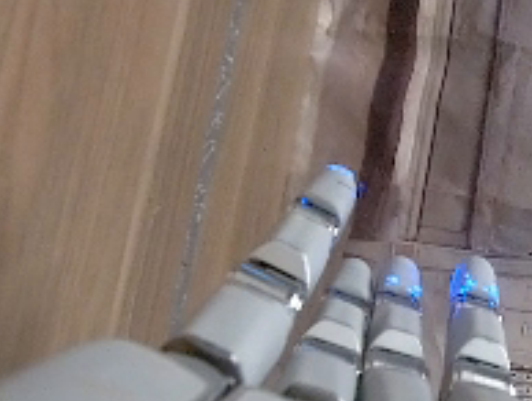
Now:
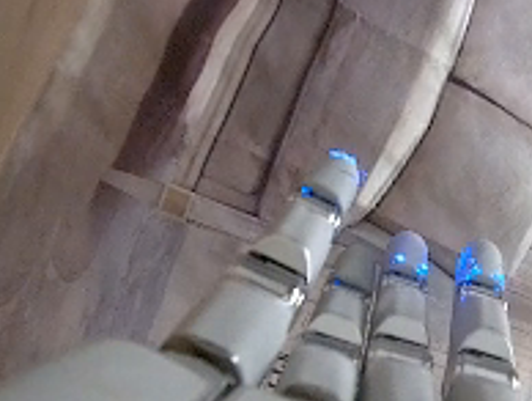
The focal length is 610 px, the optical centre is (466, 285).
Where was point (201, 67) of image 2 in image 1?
[398, 134]
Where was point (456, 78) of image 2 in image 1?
out of view
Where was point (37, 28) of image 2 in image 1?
[279, 144]
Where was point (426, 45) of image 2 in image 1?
out of view
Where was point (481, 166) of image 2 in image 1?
out of view
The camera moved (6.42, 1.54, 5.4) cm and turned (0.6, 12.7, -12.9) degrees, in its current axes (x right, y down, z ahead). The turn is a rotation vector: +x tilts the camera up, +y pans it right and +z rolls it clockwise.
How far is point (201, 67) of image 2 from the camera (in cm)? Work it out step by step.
Match in image 1: (398, 134)
Lens distortion: small, but non-square pixels can throw off triangulation
Depth ~ 53.9 cm
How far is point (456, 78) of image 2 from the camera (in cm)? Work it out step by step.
Match in image 1: out of view, so can't triangulate
Depth ~ 59.6 cm
